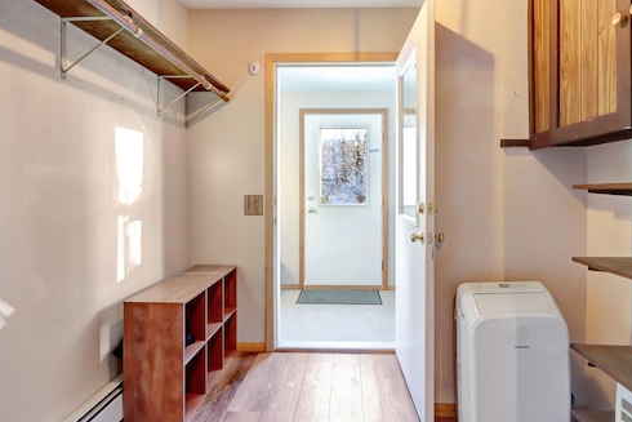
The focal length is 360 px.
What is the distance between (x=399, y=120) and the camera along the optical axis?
2.29 meters

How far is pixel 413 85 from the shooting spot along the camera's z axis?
197 centimetres

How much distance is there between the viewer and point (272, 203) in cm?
258

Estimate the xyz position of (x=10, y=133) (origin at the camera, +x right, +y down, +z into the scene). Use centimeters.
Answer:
(-102, -26, 128)

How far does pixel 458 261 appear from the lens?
72.3 inches

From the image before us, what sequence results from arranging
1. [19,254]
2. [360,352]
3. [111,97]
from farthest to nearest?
[360,352] > [111,97] > [19,254]

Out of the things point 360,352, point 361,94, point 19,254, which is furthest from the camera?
point 361,94

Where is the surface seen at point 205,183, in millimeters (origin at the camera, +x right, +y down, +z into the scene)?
(-768, -198, 2620)

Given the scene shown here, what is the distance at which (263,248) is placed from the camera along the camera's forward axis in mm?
2600

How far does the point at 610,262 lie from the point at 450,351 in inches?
33.8

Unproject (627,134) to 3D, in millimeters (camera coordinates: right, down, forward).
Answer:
(1205, -294, 1312)

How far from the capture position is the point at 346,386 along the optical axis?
216 cm

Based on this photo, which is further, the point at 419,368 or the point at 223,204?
the point at 223,204

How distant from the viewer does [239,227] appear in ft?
8.58

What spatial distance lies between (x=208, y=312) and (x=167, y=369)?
0.58 metres

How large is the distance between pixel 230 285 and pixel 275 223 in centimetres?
52

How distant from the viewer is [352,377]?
2265mm

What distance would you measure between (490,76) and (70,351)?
2.27 m

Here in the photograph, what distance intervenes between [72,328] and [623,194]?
7.67 ft

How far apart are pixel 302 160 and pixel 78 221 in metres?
2.84

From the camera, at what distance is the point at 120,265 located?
188 centimetres

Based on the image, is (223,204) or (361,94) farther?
(361,94)

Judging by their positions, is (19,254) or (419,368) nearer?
(19,254)
